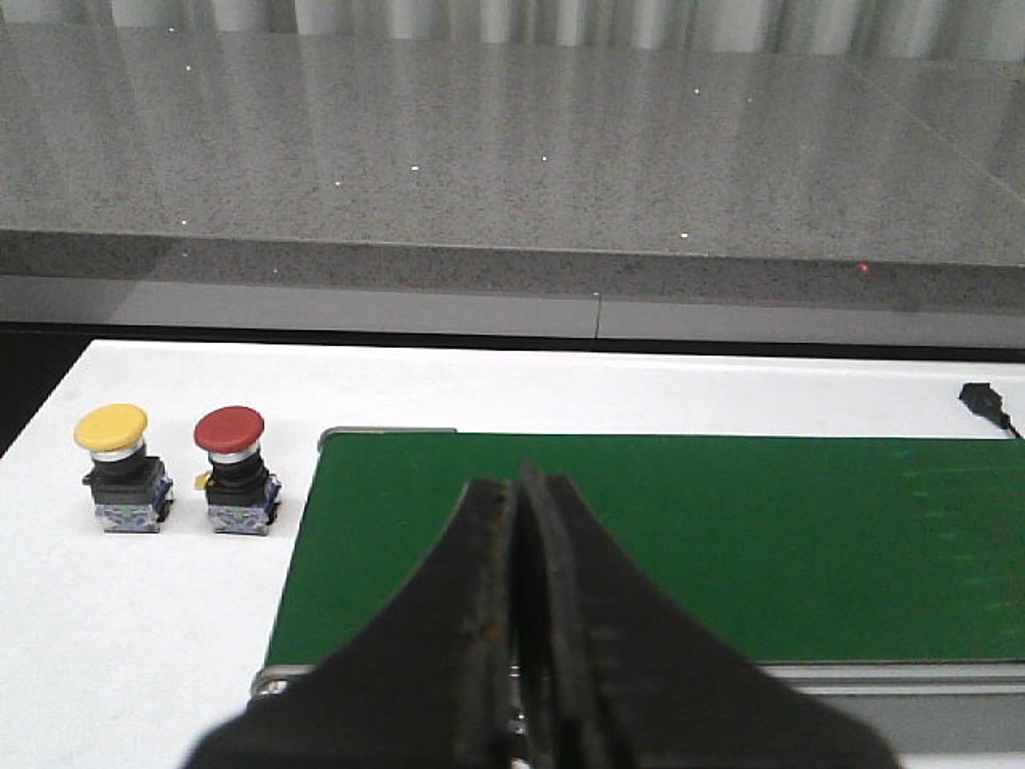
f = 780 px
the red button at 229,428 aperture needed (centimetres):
3.8
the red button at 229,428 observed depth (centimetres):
45.2
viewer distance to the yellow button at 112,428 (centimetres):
44.7
